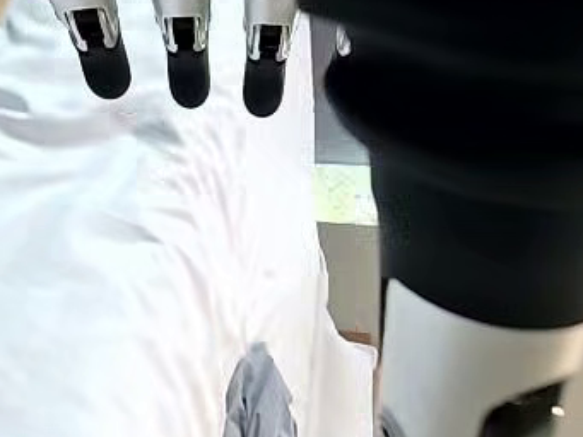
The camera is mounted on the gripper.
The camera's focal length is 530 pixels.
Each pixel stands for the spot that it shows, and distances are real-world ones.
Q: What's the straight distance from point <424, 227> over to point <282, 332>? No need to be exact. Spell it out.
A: Thirty-seven inches
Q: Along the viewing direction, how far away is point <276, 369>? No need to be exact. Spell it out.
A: Thirty inches
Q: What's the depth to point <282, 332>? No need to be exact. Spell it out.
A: Thirty-eight inches
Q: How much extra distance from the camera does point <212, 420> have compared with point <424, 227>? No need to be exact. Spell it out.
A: Nineteen inches
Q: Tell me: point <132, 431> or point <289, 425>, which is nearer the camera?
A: Point <132, 431>
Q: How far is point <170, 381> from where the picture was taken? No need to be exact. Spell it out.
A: Seventeen inches
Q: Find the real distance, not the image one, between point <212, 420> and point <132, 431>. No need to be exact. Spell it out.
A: Seven inches
